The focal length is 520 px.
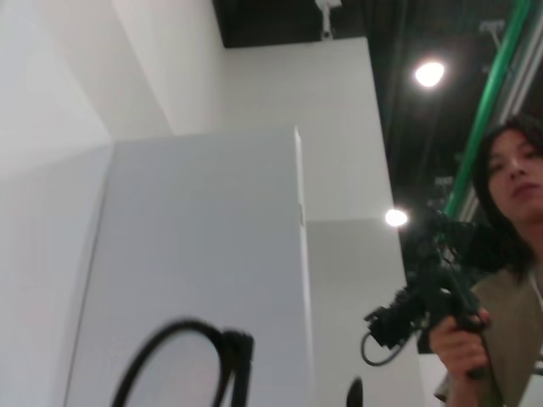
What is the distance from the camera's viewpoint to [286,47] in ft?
8.899

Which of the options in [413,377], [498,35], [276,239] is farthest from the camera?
[498,35]

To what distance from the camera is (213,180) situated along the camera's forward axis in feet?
3.364

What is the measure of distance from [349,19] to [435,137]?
1.727 m

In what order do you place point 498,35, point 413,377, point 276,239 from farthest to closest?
point 498,35 > point 413,377 > point 276,239

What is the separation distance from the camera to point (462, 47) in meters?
3.465

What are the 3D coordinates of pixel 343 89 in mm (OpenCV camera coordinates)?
(380, -573, 2545)

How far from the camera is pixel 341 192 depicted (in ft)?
7.327

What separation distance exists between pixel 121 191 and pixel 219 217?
20.7cm

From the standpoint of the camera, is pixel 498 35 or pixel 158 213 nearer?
pixel 158 213

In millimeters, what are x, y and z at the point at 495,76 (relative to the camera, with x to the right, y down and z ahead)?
(1292, -727, 2933)

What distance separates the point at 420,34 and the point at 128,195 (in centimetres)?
293.9

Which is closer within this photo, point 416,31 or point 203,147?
point 203,147

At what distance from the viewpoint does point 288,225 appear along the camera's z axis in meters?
0.958

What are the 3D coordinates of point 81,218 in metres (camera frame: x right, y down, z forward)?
(-0.326, 0.022, 0.917)

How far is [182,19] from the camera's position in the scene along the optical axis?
1881 millimetres

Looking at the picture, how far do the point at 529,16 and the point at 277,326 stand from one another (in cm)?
246.7

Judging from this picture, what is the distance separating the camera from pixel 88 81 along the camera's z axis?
1.017 metres

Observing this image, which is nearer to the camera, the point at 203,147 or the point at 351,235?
the point at 203,147

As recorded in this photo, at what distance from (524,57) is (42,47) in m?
2.544

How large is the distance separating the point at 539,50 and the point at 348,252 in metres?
1.475

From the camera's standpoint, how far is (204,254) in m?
0.932

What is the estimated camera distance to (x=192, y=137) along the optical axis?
3.577 ft
